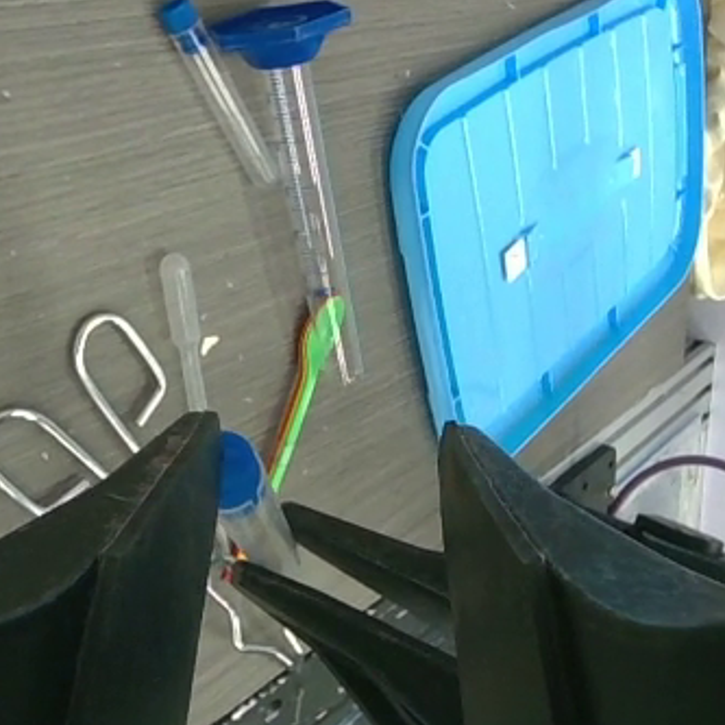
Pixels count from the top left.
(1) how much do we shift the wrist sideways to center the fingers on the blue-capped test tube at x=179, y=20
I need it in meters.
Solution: Left 0.057 meters
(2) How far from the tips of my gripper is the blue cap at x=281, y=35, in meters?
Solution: 0.197 meters
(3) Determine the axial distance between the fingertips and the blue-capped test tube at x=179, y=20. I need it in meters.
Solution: 0.207 meters
